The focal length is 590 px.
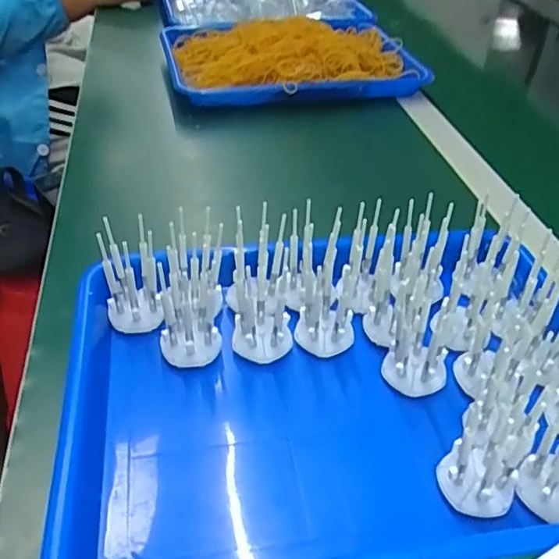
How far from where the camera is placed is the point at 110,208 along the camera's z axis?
75.7 cm

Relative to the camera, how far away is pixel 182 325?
380 mm

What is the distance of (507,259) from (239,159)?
432 mm

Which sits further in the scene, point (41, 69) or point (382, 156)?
point (41, 69)

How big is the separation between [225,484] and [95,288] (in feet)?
0.543

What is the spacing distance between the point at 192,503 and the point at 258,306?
131 millimetres

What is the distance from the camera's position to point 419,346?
372 millimetres

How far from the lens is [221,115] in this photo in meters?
0.686

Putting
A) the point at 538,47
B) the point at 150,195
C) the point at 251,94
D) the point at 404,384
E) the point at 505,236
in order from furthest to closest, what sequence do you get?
the point at 538,47 > the point at 150,195 > the point at 251,94 > the point at 505,236 > the point at 404,384

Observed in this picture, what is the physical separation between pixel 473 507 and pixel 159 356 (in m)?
0.202

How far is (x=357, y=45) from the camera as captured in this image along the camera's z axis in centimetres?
80.4

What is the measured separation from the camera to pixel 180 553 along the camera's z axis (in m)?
0.287

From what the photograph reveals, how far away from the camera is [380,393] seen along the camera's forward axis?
1.204 feet

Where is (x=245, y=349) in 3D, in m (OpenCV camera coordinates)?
(-0.022, 0.046, 0.383)

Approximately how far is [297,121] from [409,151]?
178 millimetres

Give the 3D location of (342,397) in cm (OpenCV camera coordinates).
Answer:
(4.0, 7.4, 37.0)

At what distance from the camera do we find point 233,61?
0.752 metres

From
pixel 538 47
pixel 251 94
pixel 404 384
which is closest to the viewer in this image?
pixel 404 384

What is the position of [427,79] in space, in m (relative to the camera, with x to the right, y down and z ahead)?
(0.190, -0.257, 0.755)

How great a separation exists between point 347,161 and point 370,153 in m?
0.035

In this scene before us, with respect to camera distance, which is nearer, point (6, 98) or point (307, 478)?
point (307, 478)

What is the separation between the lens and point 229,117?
691mm

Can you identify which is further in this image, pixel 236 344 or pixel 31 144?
pixel 31 144
